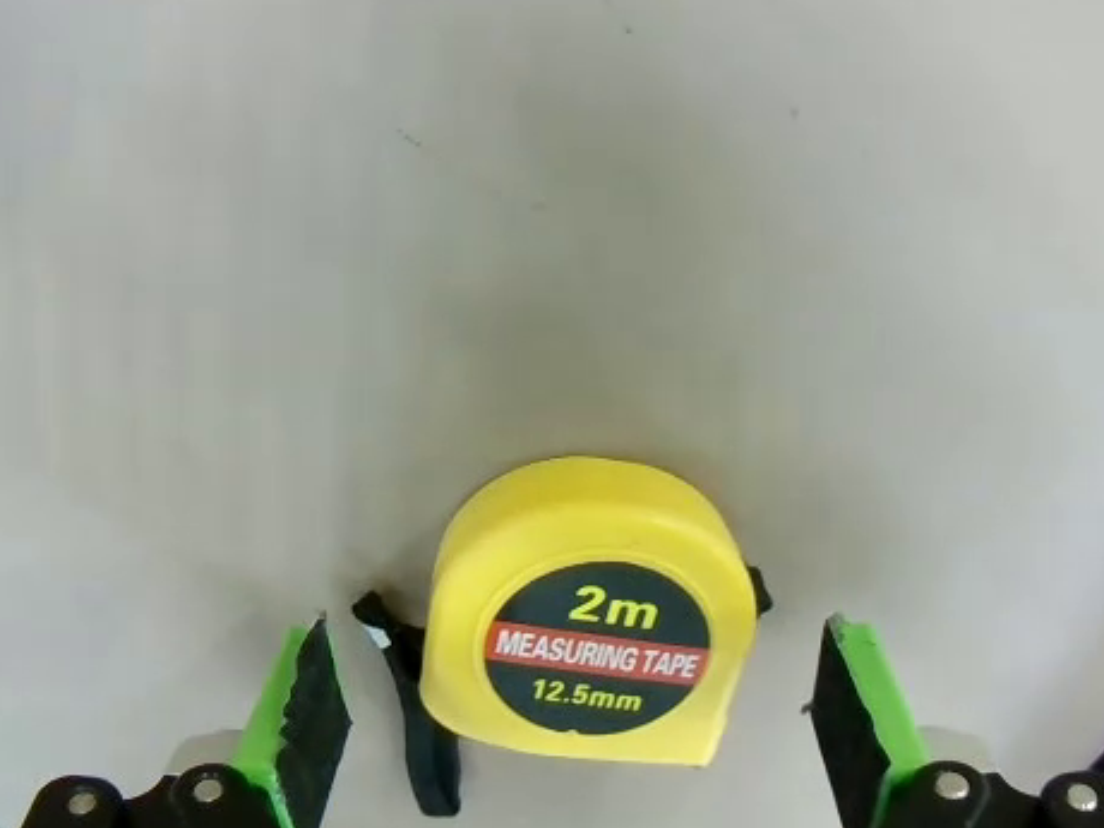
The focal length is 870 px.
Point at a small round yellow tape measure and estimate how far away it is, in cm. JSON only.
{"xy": [594, 596], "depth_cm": 14.0}
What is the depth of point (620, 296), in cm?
14.4
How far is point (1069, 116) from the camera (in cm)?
13.6
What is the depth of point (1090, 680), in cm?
18.8
